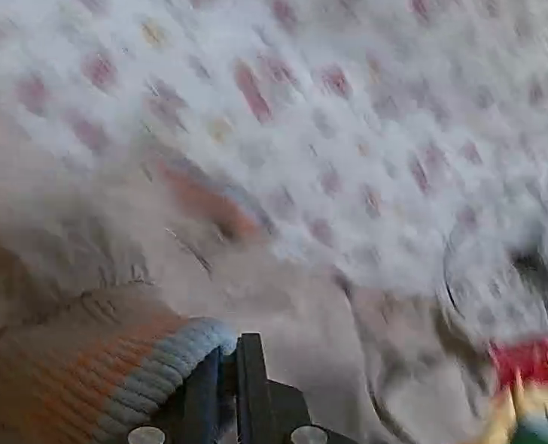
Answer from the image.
Q: Determine the additional camera distance of the point at <266, 200> over the point at <2, 39>. Report lengths in centimetres.
A: 15
Q: Which one is more in the foreground, the point at <129, 184> or the point at <302, 177>?
A: point at <129, 184>
Q: I'd like the distance from the camera to the point at <214, 43>. Report lengths in centimetres.
A: 39
Q: What's the camera depth reading for the point at <321, 299> (centimetres)?
A: 46
Q: The point at <529, 14> is how far from the camera (centimetres)?
A: 49
Q: How much distance lies between the point at <129, 184> and the point at <2, 39>, point to point (centimetres)?
A: 16
